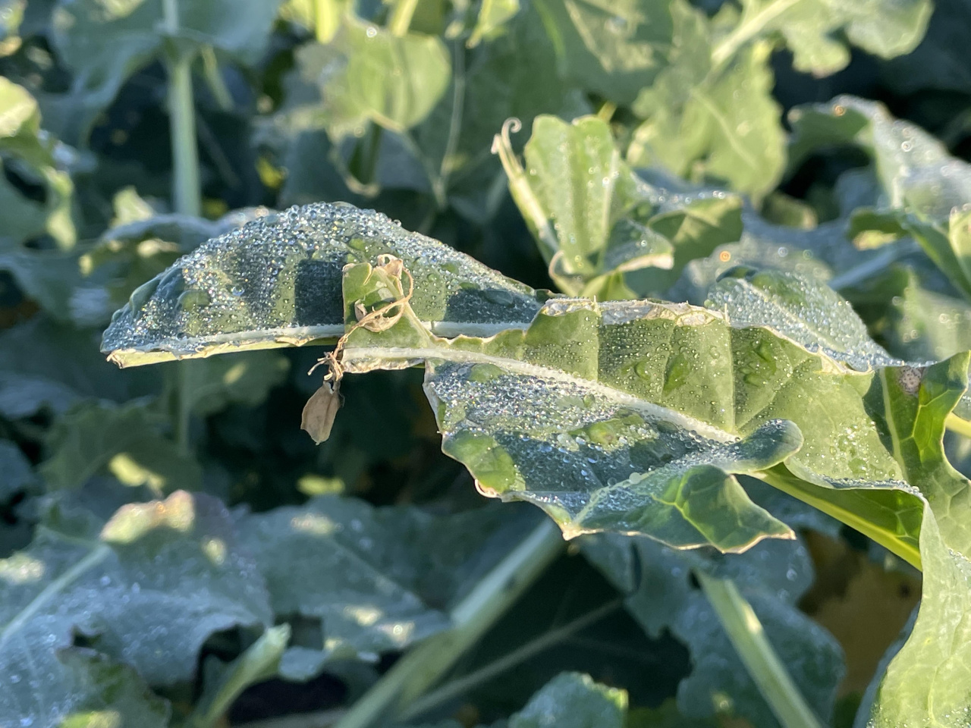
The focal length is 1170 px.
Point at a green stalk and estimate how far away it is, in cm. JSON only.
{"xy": [843, 516], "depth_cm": 31.1}
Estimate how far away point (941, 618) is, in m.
0.30
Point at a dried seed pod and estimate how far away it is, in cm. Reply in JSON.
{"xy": [322, 412], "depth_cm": 31.5}
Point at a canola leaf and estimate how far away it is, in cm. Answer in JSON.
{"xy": [300, 288], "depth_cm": 30.7}
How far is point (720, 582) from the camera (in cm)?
41.6
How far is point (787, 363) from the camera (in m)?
0.31
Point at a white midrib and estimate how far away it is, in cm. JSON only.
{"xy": [539, 373], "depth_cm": 30.8}
